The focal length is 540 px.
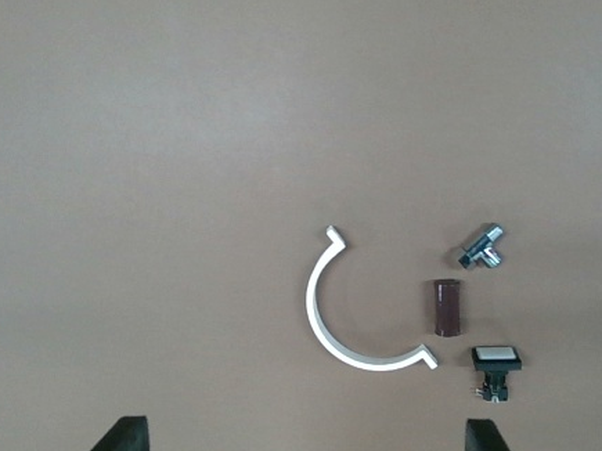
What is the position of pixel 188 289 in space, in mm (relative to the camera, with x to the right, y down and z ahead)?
(-133, 78, 651)

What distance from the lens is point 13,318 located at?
0.69 meters

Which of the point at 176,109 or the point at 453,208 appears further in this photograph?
the point at 176,109

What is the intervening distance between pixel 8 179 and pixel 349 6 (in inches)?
17.76

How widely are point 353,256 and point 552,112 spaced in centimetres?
26.9

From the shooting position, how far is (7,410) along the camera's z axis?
70.6 cm

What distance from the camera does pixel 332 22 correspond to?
593 mm

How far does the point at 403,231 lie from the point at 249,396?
0.27m

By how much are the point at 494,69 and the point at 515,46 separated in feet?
0.11

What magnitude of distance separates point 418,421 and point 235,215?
0.33 metres

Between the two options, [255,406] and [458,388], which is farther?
[255,406]

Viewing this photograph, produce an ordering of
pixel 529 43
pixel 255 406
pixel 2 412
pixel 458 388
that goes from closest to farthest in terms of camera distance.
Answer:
pixel 529 43 < pixel 458 388 < pixel 255 406 < pixel 2 412

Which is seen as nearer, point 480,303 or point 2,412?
point 480,303

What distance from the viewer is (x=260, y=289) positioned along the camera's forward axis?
637 millimetres

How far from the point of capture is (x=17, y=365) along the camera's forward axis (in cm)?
69.7

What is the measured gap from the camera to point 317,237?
62.0 centimetres

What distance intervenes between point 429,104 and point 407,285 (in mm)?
204

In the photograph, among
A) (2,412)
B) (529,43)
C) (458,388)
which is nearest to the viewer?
(529,43)

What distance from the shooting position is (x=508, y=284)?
59.0 centimetres

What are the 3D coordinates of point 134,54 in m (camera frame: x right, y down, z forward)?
(-0.188, -0.194, 0.632)

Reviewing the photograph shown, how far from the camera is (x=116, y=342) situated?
2.205 feet

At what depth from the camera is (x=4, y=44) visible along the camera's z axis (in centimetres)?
65.5

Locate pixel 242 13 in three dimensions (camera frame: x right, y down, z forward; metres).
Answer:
(-0.063, -0.235, 0.608)
